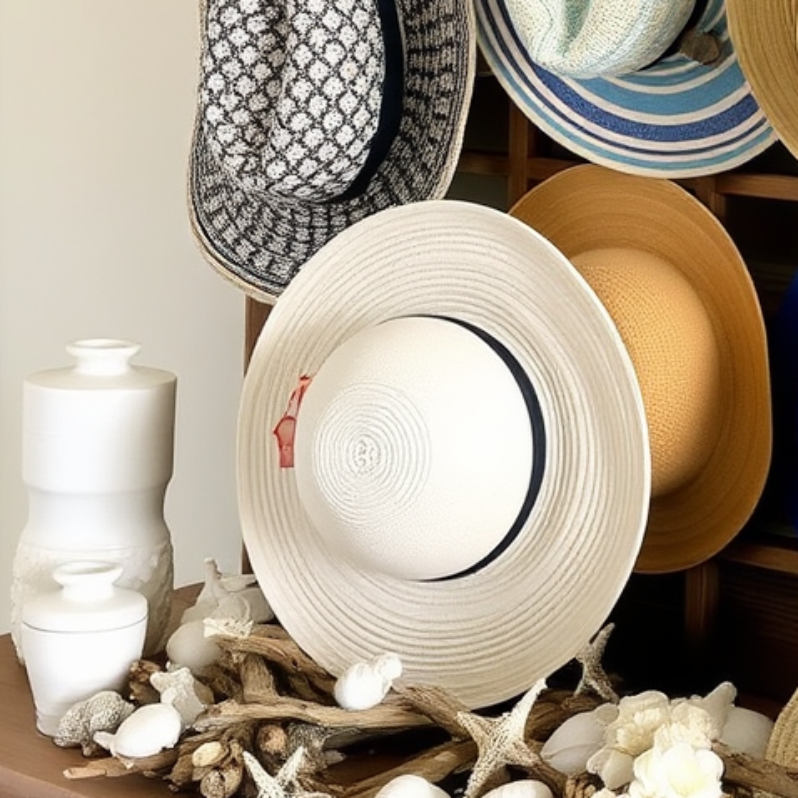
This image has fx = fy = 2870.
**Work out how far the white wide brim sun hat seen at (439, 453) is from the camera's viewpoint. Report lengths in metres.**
It's 1.925m away.

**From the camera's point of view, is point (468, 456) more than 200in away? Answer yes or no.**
No

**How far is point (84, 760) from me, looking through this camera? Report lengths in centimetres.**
Maybe 203.2cm.

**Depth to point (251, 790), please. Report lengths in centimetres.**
195.8cm or so.

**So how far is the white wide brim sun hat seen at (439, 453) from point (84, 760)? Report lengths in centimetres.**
Roughly 36.5cm.

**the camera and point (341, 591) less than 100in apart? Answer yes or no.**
Yes

